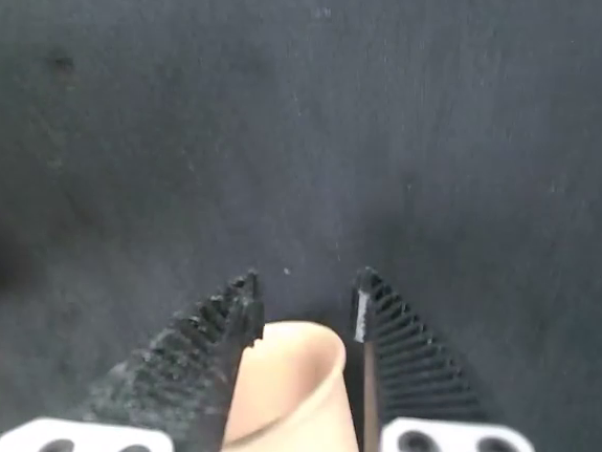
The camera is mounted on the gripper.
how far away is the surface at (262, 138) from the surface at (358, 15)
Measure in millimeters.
~58 millimeters
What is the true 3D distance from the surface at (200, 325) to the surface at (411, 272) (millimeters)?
~99 millimeters
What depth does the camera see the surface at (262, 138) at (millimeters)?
~177 millimeters
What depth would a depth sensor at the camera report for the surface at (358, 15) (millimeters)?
~176 millimeters
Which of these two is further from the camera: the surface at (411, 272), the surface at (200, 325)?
The surface at (411, 272)
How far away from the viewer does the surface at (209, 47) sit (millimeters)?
~174 millimeters
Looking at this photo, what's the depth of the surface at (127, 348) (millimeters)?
~179 millimeters
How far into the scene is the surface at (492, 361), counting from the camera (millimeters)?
~188 millimeters
